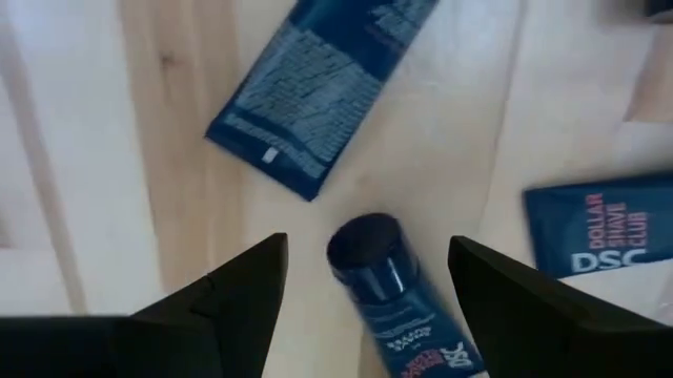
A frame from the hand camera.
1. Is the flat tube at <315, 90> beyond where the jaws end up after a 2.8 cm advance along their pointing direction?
nope
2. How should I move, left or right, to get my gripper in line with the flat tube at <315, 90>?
left
